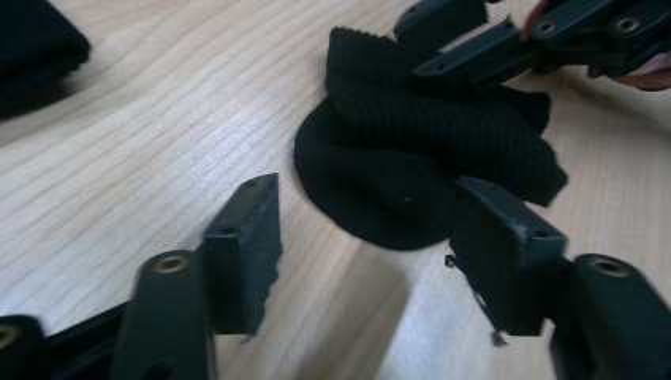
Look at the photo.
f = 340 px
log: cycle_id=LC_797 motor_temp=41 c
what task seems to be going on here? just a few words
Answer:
handling or folding black socks
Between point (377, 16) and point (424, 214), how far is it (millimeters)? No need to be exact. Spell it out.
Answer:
One hundred twenty-five millimetres.
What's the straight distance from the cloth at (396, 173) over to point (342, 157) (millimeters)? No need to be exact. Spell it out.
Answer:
Twenty-two millimetres.
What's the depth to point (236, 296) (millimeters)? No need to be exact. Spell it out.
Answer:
Sixty-eight millimetres.
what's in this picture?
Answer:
a bunched-up piece of black ribbed fabric that looks like a sock lies on a light wood surface between open black gripper jaws, with another black gripper reaching in from the top right and more dark fabric at the top left.
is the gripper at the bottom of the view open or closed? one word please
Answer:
open
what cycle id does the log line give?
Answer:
the cycle id is LC_797.
